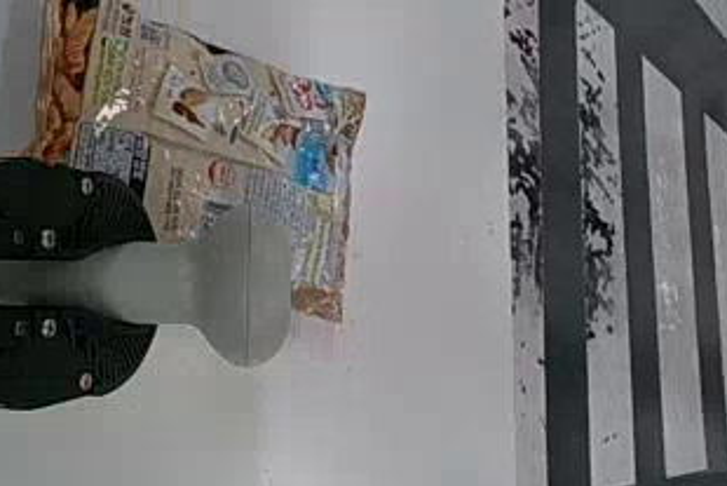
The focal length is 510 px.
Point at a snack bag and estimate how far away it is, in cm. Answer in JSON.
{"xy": [221, 135], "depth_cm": 28.7}
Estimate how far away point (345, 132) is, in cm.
35.4
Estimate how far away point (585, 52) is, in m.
2.403
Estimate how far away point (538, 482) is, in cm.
180.9
